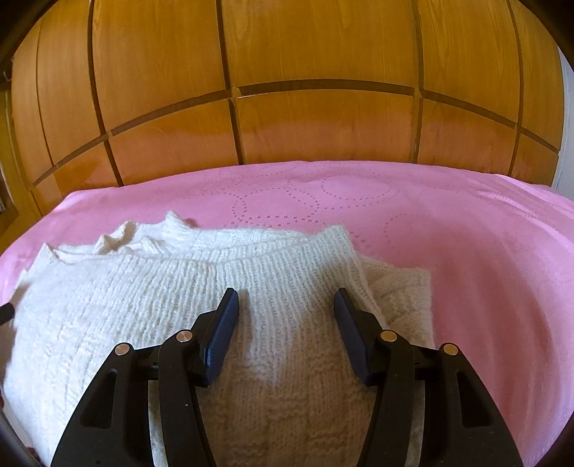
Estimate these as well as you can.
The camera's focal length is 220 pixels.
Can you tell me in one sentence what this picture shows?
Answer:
Dark gripper fingers are in front of a cream, coarse-textured fabric item, with a pink fabric surface behind it and brown wooden panels in the background.
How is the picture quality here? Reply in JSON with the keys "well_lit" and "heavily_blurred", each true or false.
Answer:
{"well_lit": true, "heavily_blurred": false}
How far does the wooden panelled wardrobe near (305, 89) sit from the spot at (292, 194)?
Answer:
0.232 m
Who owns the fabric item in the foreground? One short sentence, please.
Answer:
The photo can't tell me who owns it.
